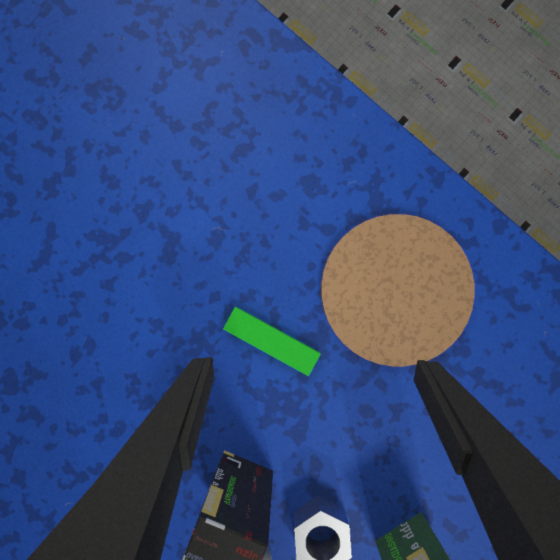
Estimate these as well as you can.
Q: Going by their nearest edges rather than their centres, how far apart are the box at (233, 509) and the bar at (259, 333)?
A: 65 mm.
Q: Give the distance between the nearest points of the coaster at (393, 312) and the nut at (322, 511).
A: 91 mm.
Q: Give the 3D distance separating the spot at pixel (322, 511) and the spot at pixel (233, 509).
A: 65 mm.
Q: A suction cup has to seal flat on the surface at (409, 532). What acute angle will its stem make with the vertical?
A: 90 deg.
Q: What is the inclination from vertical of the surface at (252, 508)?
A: 0 deg.
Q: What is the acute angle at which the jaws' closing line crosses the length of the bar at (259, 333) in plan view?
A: 28 deg.
